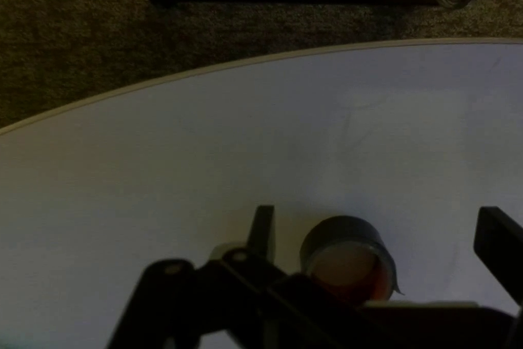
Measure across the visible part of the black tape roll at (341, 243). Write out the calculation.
Real size ≈ 4.4 cm
Opposite edges: (301, 268), (388, 253)
Size in pixels = √((388 − 301)² + (268 − 253)²) = 88 px
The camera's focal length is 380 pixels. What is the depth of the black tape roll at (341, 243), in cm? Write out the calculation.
Depth = focal length × real size ÷ size in pixels = 380 × 4.4 ÷ 88 = 19.0 cm
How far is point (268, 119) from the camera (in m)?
0.19
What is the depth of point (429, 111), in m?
0.19
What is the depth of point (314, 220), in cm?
20.5
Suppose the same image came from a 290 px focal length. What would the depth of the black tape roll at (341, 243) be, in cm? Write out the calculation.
Depth = focal length × real size ÷ size in pixels = 290 × 4.4 ÷ 88 = 14.5 cm
